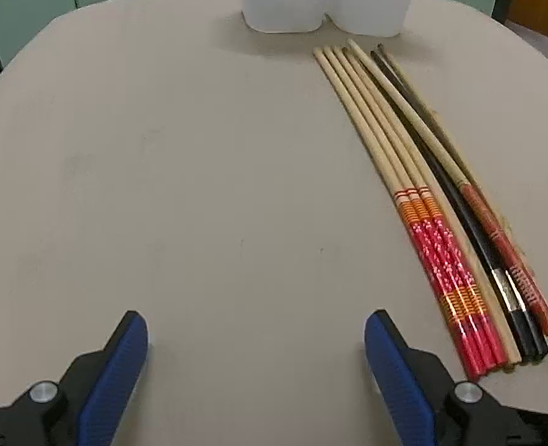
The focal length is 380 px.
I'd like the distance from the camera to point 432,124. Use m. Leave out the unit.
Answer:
0.202
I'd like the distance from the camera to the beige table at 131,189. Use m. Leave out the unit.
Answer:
0.164
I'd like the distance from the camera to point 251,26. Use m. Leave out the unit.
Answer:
0.279
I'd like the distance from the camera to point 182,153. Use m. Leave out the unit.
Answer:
0.180
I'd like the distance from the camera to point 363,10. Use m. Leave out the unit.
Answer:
0.271
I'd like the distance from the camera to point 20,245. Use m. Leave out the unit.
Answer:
0.141
